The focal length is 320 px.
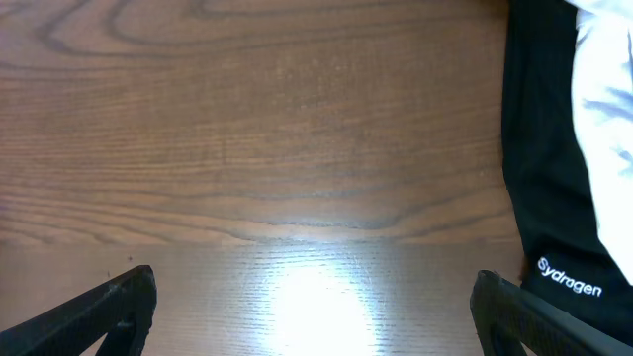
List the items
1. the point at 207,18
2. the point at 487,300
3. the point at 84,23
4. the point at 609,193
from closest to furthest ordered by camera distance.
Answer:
1. the point at 487,300
2. the point at 609,193
3. the point at 207,18
4. the point at 84,23

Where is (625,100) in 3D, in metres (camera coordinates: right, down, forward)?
(0.226, -0.055, 0.231)

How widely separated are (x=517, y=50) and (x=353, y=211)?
19.1 cm

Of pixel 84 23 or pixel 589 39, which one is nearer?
pixel 589 39

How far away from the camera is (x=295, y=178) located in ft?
1.042

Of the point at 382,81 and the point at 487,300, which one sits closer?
the point at 487,300

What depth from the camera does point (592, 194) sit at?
236 millimetres

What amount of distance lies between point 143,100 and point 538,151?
381 mm

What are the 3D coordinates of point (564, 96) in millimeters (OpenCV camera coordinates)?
(190, -61, 241)

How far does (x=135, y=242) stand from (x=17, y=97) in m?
0.235

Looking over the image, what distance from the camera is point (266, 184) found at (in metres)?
0.325

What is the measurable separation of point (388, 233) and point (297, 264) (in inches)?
3.80

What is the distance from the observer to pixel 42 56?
1.230 feet

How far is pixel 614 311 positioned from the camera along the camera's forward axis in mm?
245

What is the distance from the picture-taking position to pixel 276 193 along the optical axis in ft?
1.062

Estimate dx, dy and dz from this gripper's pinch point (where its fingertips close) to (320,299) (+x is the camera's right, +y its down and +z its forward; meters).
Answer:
(0.008, 0.088, 0.228)

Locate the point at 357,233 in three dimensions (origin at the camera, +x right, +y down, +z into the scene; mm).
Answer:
(42, 55, 308)

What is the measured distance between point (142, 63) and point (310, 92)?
19.0 cm

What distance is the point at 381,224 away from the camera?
302 millimetres

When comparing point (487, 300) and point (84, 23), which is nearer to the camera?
point (487, 300)

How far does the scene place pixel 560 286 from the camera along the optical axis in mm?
250

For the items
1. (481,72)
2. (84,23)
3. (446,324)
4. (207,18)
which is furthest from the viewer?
(84,23)

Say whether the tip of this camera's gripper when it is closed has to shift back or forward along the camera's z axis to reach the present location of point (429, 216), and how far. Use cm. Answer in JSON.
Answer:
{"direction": "forward", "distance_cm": 19.7}

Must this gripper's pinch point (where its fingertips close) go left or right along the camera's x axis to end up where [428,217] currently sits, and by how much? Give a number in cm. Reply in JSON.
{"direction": "right", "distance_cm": 10.5}

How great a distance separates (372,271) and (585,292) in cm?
16.6

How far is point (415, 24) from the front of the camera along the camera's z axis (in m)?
0.280

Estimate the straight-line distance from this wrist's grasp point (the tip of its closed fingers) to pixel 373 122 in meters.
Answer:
0.225
